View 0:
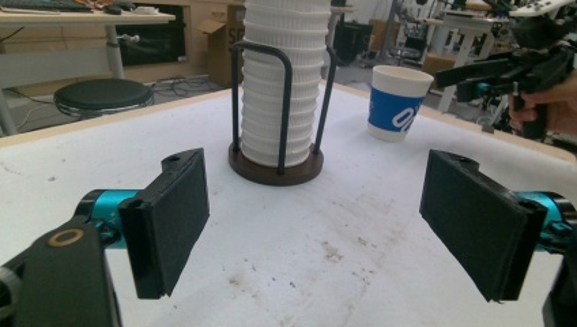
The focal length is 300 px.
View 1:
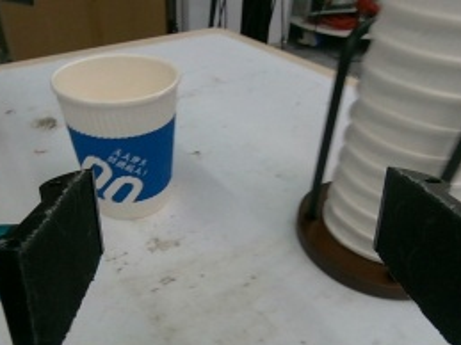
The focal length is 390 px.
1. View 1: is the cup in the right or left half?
left
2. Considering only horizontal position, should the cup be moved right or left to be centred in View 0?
left
